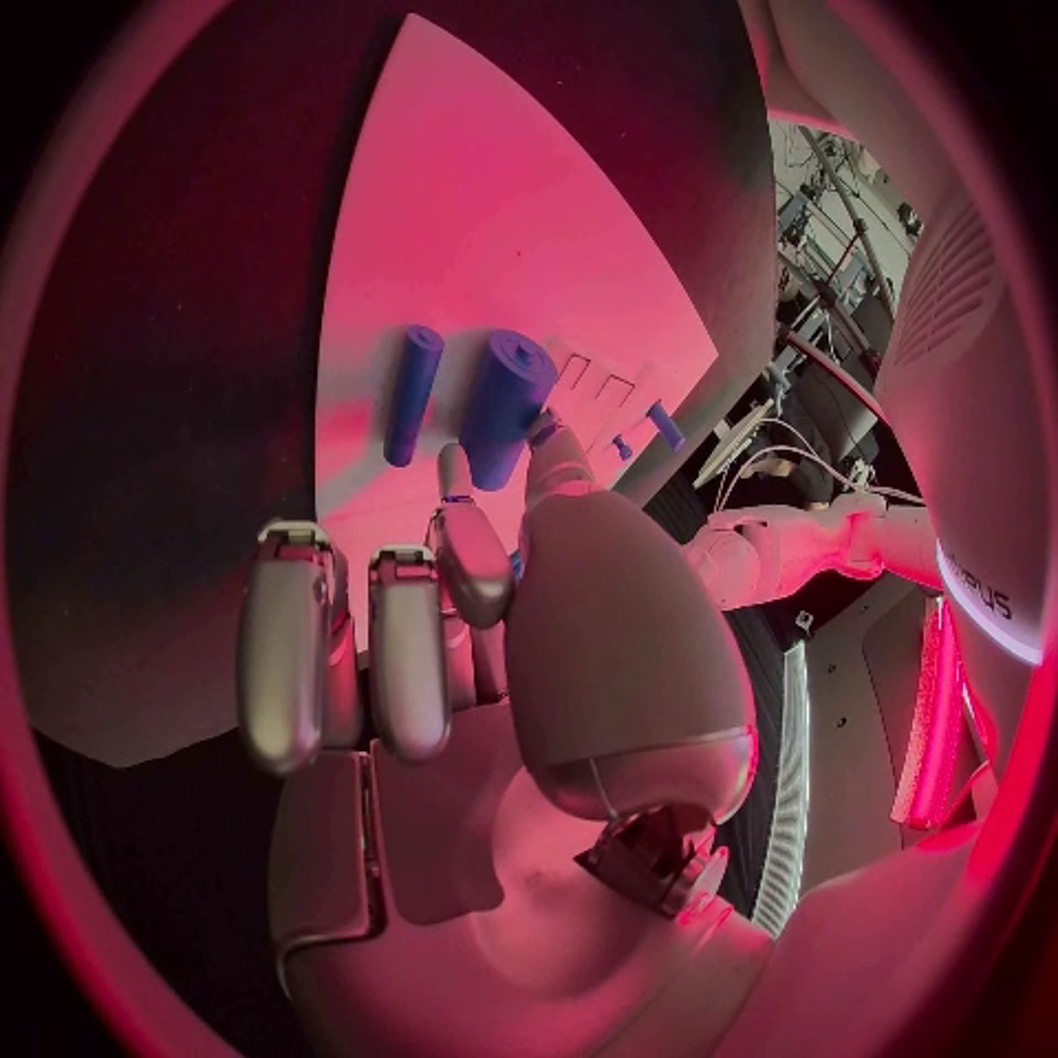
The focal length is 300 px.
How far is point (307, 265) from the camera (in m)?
0.061
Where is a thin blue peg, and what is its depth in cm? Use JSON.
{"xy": [411, 395], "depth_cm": 10.1}
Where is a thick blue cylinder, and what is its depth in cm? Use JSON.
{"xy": [501, 406], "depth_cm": 11.8}
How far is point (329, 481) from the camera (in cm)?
12.0
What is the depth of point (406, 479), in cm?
15.4
